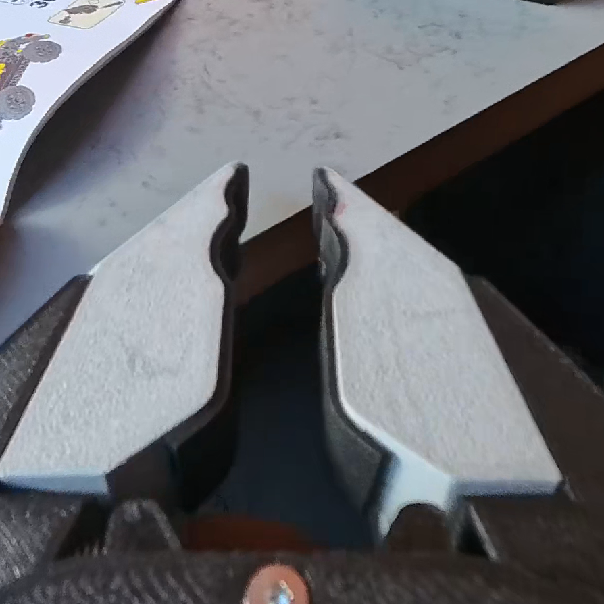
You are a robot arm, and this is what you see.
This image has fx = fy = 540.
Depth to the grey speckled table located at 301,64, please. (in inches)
7.5
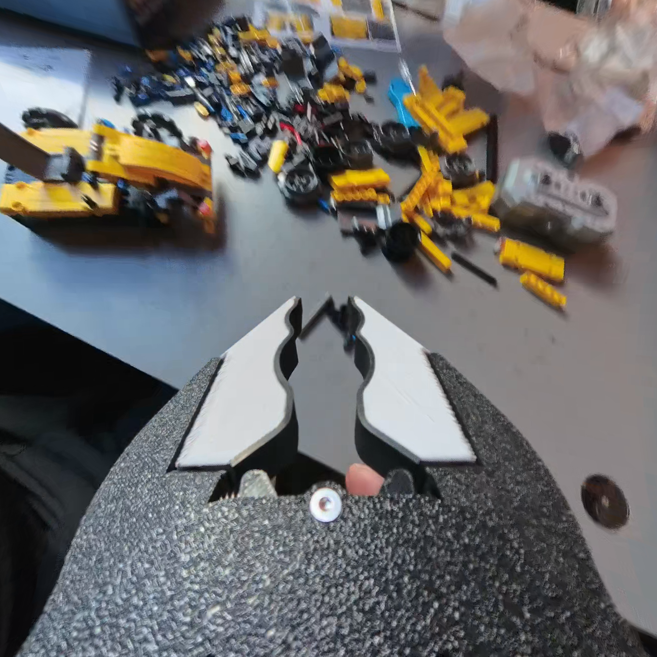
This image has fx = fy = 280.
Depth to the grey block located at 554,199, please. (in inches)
9.7
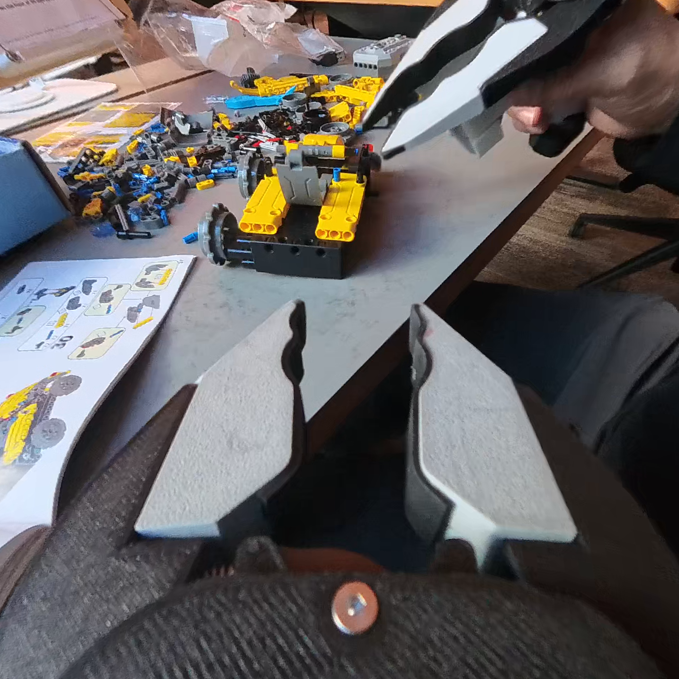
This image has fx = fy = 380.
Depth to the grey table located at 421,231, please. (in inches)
10.8
